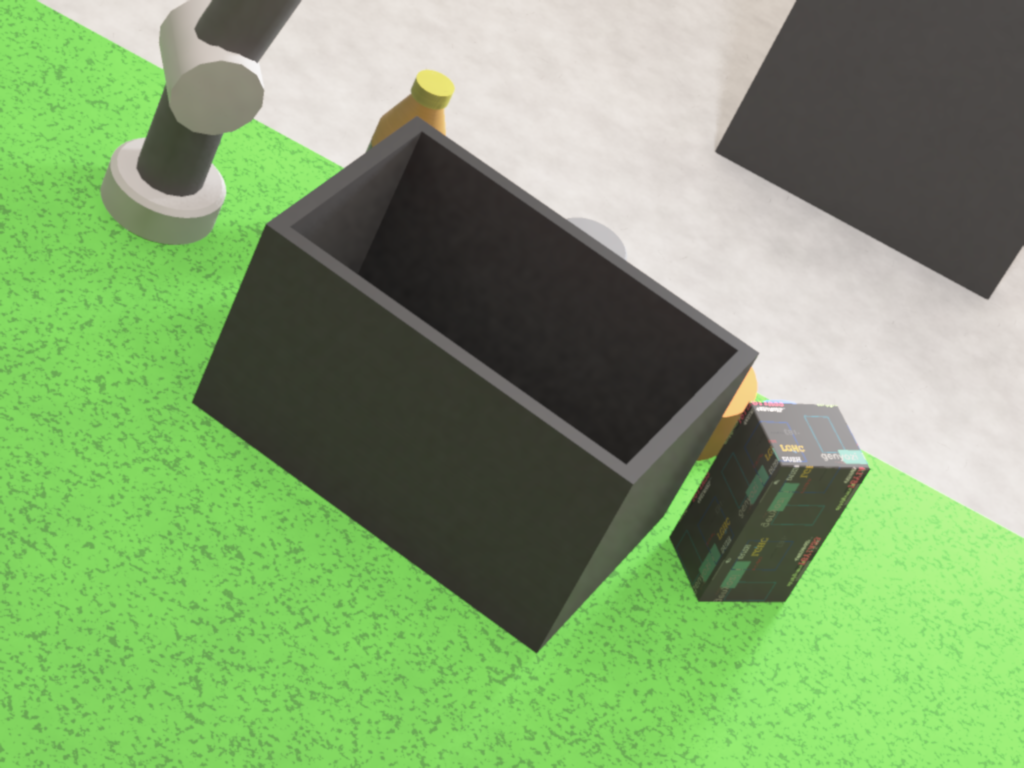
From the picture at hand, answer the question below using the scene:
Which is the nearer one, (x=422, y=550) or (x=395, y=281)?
(x=422, y=550)

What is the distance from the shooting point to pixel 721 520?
1.98m

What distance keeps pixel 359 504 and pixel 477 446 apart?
0.387 feet

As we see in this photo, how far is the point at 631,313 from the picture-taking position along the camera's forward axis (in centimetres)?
197.9

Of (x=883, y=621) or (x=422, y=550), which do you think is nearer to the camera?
(x=422, y=550)

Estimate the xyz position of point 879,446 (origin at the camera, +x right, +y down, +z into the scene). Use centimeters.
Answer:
(50.0, 8.5, 381.5)

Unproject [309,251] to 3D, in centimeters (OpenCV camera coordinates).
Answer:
(-13.4, -8.7, 185.1)

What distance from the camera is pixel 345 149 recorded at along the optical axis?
12.640 ft

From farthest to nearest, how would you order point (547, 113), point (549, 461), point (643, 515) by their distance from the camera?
point (547, 113) > point (643, 515) > point (549, 461)

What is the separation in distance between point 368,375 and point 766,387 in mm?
1996

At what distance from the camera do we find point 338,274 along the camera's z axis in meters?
1.84

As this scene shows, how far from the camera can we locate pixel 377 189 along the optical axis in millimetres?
1990

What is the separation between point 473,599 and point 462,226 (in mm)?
281

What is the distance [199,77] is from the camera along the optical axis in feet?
6.48

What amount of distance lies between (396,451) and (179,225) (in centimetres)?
28.8

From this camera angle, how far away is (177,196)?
81.19 inches

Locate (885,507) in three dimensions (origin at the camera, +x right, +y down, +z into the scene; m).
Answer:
(0.289, 0.095, 2.166)

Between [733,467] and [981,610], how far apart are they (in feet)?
0.89

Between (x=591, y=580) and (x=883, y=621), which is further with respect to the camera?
(x=883, y=621)

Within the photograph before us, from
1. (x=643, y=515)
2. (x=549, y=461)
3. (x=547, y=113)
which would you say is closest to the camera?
(x=549, y=461)

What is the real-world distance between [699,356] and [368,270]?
27.0 centimetres

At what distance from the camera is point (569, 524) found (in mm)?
1843

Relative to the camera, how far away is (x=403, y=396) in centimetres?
186.3
